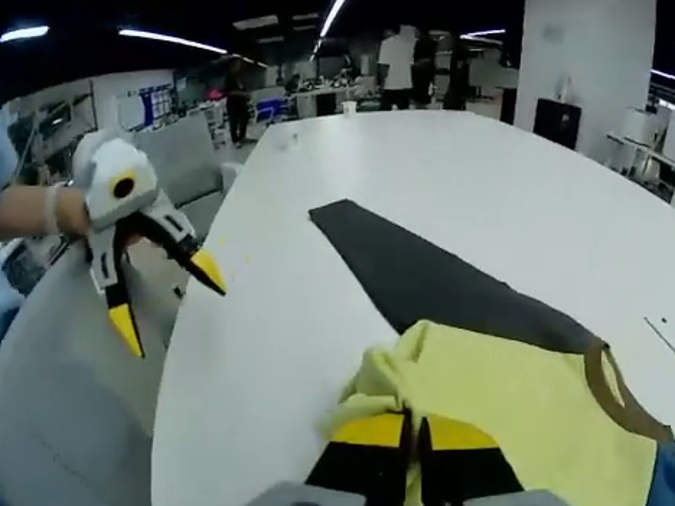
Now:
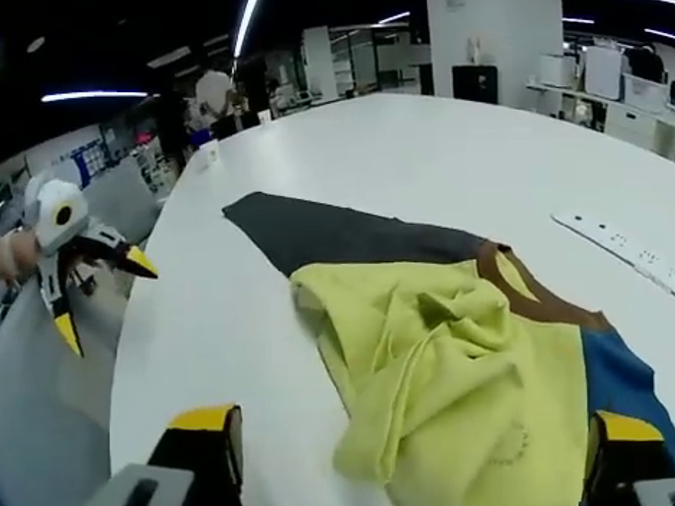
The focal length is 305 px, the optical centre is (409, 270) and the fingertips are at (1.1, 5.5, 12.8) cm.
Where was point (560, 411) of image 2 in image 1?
out of view
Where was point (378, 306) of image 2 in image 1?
[483, 385]
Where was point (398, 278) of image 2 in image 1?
[512, 361]
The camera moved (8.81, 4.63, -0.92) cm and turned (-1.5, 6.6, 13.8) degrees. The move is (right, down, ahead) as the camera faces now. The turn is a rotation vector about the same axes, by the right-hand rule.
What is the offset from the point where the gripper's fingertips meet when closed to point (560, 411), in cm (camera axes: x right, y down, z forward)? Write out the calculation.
Same point in image 1: out of view, so can't triangulate
Depth by eye ≈ 16.2 cm
Right of the camera ≈ 9.6 cm
Down from the camera ≈ 9.0 cm
From the fingertips = (right, down, depth) - fingertips = (9.6, 9.0, 16.2) - (1.1, 5.5, 12.8) = (8.5, 3.5, 3.4) cm
If I closed now, would that point be between the fingertips? no
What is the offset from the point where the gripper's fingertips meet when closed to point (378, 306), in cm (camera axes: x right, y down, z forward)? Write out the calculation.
Same point in image 1: (483, 385)
Lens distortion: too large to triangulate
Depth by eye ≈ 23.0 cm
Right of the camera = (x - centre x) * depth / focal length = (378 - 409) * 23.0 / 305 = -2.3 cm
Down from the camera = (y - centre y) * depth / focal length = (306 - 270) * 23.0 / 305 = 2.7 cm
From the fingertips = (right, down, depth) - fingertips = (-2.3, 2.7, 23.0) - (1.1, 5.5, 12.8) = (-3.4, -2.8, 10.2) cm
If I closed now, would that point be between the fingertips? no
